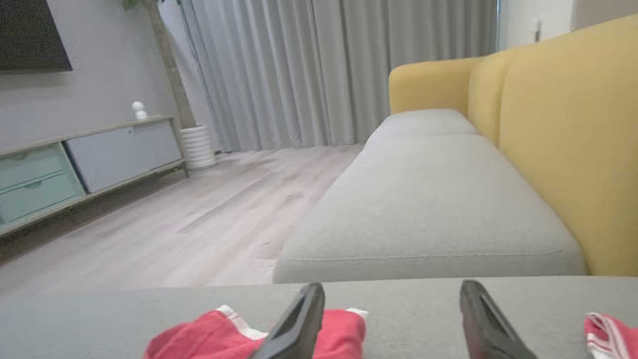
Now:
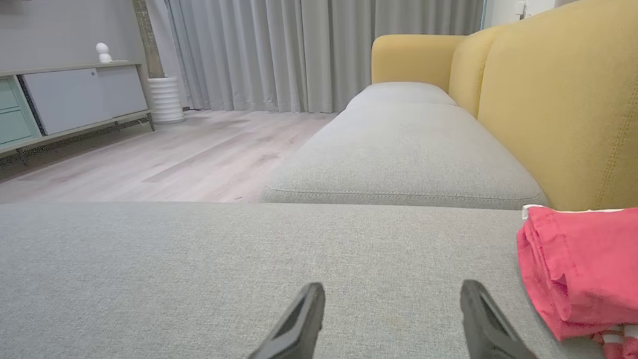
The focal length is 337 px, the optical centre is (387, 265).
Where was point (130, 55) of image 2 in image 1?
[163, 109]
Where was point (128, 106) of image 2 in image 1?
[163, 158]
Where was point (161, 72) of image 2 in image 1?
[193, 122]
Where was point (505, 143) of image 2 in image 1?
[529, 175]
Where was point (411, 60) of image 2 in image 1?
[427, 87]
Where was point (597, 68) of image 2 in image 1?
[624, 108]
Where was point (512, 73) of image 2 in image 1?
[531, 102]
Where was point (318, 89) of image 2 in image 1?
[339, 123]
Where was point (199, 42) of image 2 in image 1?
[226, 89]
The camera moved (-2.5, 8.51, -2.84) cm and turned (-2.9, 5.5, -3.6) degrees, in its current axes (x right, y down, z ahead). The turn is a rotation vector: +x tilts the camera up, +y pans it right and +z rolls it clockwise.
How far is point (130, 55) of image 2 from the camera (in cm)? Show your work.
Match in image 1: (163, 109)
Lens distortion: too large to triangulate
Depth by eye ≈ 259.4 cm
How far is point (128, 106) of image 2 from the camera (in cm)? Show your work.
Match in image 1: (163, 158)
Lens distortion: too large to triangulate
Depth by eye ≈ 233.9 cm
